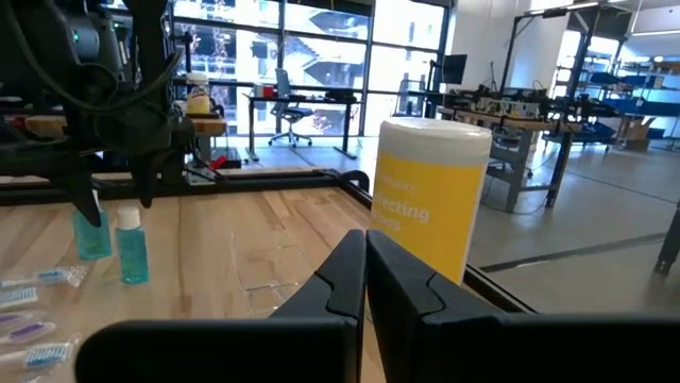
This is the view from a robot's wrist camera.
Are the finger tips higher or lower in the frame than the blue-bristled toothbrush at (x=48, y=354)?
The finger tips are higher in the frame.
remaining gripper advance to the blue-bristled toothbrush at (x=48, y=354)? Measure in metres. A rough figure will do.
0.13 m more.
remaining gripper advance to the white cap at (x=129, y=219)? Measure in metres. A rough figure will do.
0.25 m more.
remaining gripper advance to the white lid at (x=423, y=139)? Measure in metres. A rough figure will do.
0.20 m more.
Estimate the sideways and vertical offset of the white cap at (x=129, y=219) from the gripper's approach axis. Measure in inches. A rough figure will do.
The sideways and vertical offset from the gripper's axis to the white cap at (x=129, y=219) is 10 in to the left and 4 in down.
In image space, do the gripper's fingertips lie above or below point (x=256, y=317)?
In the shot, the gripper's fingertips are above point (x=256, y=317).
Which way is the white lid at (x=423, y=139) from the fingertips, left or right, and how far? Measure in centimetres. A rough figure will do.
Looks like 6 cm to the right.
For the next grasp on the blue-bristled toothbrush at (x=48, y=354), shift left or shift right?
Left.
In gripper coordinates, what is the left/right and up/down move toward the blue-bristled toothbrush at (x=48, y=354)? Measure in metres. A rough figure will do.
Go 0.26 m to the left and 0.18 m down.
